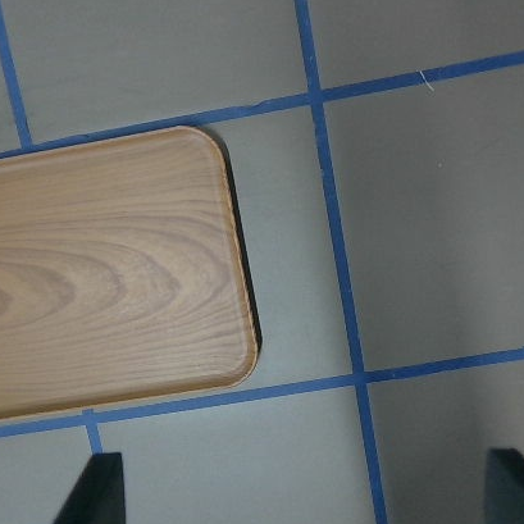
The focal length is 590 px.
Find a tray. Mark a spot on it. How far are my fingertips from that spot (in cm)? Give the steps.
Where the fingertips would meet: at (300, 465), depth ≈ 16.0 cm
Tray: at (64, 277), depth ≈ 50.7 cm
Forward = object depth − fingertip depth = 50.7 − 16.0 = 34.7 cm
Right of the fingertips ≈ -17.6 cm
Down from the fingertips ≈ -3.5 cm
Distance = √(forward² + right² + down²) = √(34.7² + (-17.6)² + (-3.5)²) = 39.1 cm
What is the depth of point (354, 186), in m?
0.485
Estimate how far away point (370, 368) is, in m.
0.508
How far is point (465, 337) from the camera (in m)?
0.499
